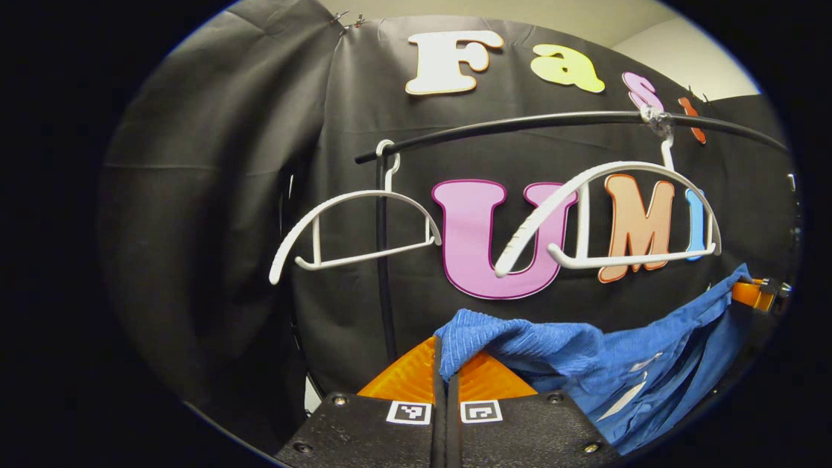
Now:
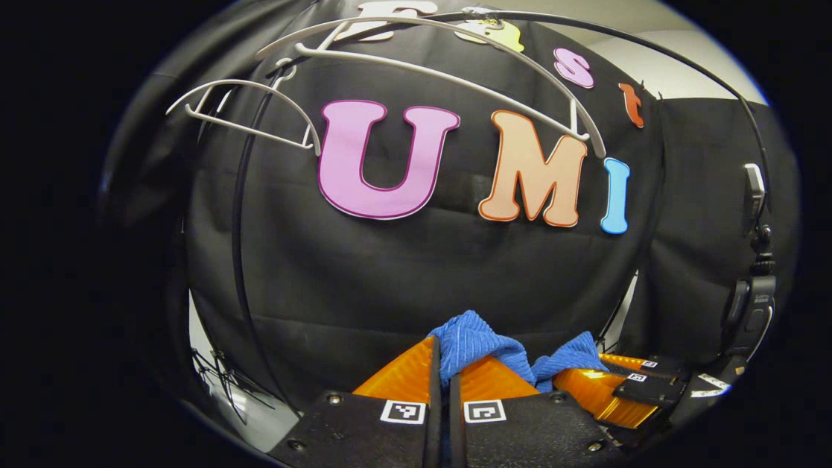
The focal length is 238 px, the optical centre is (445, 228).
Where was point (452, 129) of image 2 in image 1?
[572, 204]
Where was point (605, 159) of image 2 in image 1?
[686, 192]
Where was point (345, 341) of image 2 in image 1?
hidden
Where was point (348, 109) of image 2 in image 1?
[463, 192]
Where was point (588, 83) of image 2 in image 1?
[658, 111]
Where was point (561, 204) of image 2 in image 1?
[658, 250]
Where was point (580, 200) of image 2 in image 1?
[670, 240]
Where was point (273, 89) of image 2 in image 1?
[388, 192]
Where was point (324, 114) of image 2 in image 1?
[436, 198]
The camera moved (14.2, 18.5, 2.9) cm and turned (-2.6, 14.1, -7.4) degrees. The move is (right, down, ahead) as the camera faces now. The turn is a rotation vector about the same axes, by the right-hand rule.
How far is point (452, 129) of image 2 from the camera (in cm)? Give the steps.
Same point in image 1: (572, 204)
Lens distortion: too large to triangulate
Depth ≈ 48.1 cm
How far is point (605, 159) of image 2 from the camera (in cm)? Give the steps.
Same point in image 1: (686, 192)
Lens distortion: too large to triangulate
Depth ≈ 59.2 cm
